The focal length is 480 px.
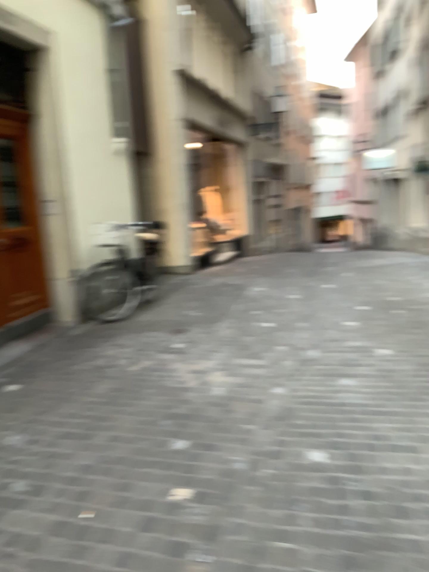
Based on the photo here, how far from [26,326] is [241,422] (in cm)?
294

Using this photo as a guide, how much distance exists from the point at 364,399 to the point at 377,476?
0.86 metres

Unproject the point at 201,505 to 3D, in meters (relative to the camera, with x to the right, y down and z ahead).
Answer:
(-0.07, 1.01, 2.21)

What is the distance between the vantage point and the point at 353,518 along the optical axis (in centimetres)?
206

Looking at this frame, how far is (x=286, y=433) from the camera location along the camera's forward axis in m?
2.80

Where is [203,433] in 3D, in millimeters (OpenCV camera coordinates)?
(-71, 879, 2842)

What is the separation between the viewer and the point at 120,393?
3.45m

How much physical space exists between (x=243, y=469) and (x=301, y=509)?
409 mm

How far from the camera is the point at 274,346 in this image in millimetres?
4391

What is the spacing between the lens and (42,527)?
82.4 inches

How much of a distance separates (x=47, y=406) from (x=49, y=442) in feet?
1.69

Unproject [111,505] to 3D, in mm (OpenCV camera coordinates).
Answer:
(-479, 1020, 2229)

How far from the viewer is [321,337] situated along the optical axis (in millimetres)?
4559

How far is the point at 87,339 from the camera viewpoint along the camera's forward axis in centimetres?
477

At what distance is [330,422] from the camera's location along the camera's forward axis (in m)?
2.89

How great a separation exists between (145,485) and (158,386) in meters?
1.22

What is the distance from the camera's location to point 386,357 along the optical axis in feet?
12.8
